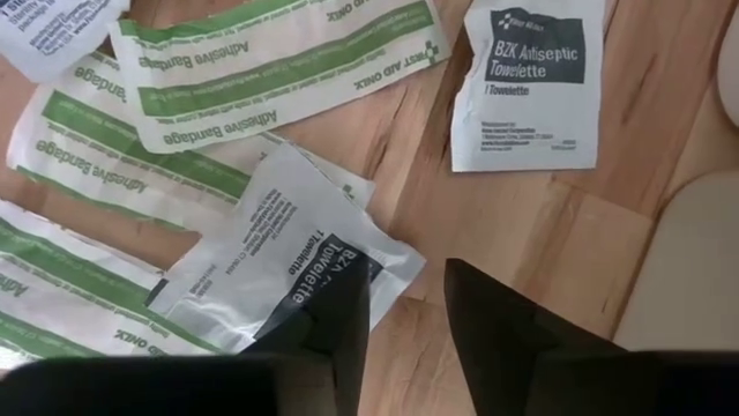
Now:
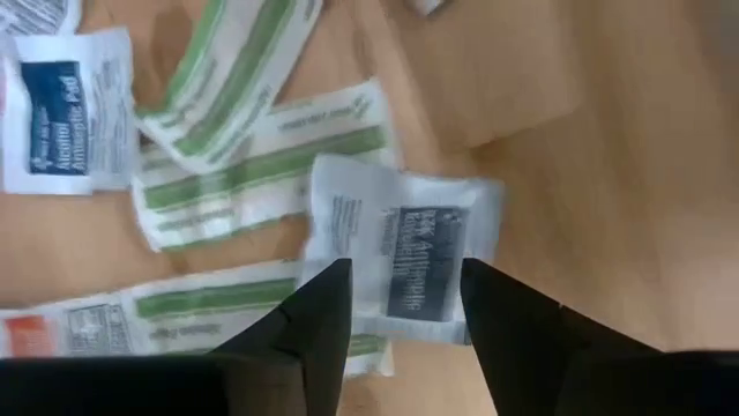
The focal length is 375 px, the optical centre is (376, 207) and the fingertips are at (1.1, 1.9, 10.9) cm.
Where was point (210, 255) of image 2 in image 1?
[79, 213]
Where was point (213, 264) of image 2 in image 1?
[74, 222]
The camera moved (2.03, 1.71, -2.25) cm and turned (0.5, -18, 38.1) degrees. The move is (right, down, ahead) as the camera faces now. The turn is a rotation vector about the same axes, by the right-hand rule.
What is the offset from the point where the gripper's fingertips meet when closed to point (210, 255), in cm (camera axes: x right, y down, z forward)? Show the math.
Match in image 1: (79, 213)
Lens distortion: small
Corrected for the turn = (79, 213) rotated by (-0.5, 18, -38.1) degrees = (284, 335)
Parallax in y = 335 - 255 = 80 px
Pixels from centre = 335 - 207 = 128 px
Depth = (focal length * move down - pixels from centre * move ahead) / parallax = (375 * 1.71 - 128 * (-2.25)) / 80 = (641.25 - (-288)) / 80 = 929.25 / 80 = 11.6 cm
Right of the camera = (x - centre x) * depth / focal length = (210 - 376) * 11.6 / 375 = -5.1 cm
Down from the camera = (y - centre y) * depth / focal length = (255 - 207) * 11.6 / 375 = 1.5 cm
From the fingertips = (right, down, depth) - fingertips = (-5.1, 1.5, 11.6) - (1.1, 1.9, 10.9) = (-6.2, -0.4, 0.7) cm
Between the fingers? no
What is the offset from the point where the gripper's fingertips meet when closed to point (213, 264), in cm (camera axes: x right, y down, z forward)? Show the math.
Match in image 1: (74, 222)
Lens distortion: small
Corrected for the turn = (74, 222) rotated by (-0.5, 18, -38.1) degrees = (286, 344)
Parallax in y = 344 - 264 = 80 px
Pixels from centre = 344 - 207 = 137 px
Depth = (focal length * move down - pixels from centre * move ahead) / parallax = (375 * 1.71 - 137 * (-2.25)) / 80 = (641.25 - (-308.25)) / 80 = 949.5 / 80 = 11.9 cm
Right of the camera = (x - centre x) * depth / focal length = (213 - 376) * 11.9 / 375 = -5.2 cm
Down from the camera = (y - centre y) * depth / focal length = (264 - 207) * 11.9 / 375 = 1.8 cm
From the fingertips = (right, down, depth) - fingertips = (-5.2, 1.8, 11.9) - (1.1, 1.9, 10.9) = (-6.3, -0.1, 1.0) cm
Between the fingers? no
